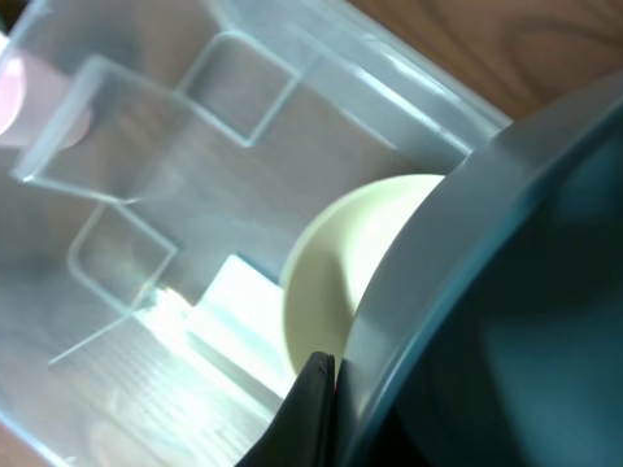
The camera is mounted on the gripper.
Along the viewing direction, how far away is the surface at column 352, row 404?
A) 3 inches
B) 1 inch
A
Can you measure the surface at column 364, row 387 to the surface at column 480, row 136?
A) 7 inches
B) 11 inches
B
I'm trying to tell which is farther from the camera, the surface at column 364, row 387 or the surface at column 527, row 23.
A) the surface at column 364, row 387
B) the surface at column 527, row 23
B
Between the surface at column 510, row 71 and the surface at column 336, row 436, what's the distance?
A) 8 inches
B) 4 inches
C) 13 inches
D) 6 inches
C
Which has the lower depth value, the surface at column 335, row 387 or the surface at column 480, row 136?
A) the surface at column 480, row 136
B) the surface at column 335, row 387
B
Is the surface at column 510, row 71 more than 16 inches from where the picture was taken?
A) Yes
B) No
B
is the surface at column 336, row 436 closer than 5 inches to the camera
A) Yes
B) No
A
